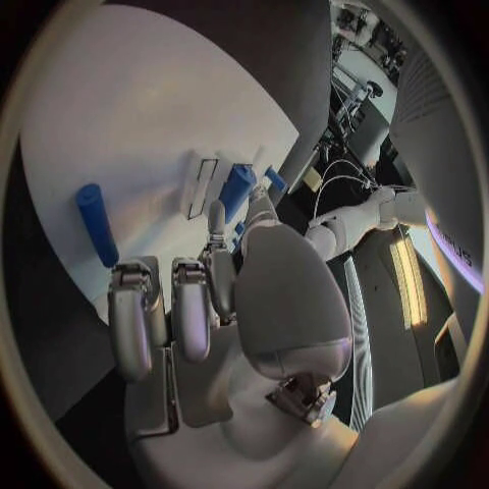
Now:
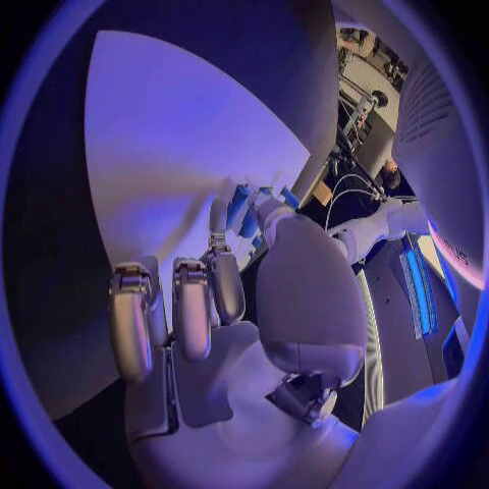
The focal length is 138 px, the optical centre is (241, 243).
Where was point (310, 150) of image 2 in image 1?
[300, 130]
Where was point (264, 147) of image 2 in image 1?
[242, 117]
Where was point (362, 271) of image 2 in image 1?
[350, 259]
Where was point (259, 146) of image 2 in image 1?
[236, 115]
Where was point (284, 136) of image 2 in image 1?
[268, 107]
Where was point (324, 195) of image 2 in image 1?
[314, 181]
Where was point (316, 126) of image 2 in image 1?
[306, 104]
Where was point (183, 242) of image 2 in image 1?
[149, 232]
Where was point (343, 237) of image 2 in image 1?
[332, 226]
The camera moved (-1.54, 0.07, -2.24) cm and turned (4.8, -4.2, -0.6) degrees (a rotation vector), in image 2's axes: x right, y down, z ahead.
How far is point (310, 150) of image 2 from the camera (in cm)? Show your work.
In image 1: (300, 130)
Lens distortion: too large to triangulate
Depth ≈ 28.4 cm
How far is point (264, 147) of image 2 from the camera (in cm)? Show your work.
In image 1: (242, 117)
Lens distortion: too large to triangulate
Depth ≈ 14.3 cm
